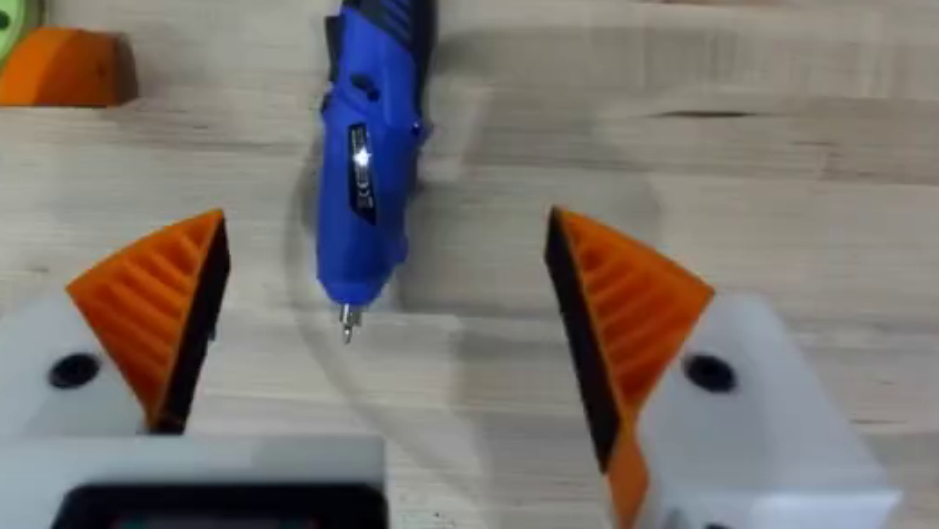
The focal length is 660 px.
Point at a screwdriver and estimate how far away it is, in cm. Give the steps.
Location: (374, 123)
Edges: (322, 120), (426, 127)
Apparent span = √((426 − 322)² + (127 − 120)²) = 104 px
Actual span ≈ 5.4 cm
Depth = focal length × actual span ÷ apparent span = 660 × 5.4 ÷ 104 = 34.3 cm
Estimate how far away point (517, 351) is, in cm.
38.3
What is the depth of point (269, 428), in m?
0.395
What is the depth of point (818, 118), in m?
0.360
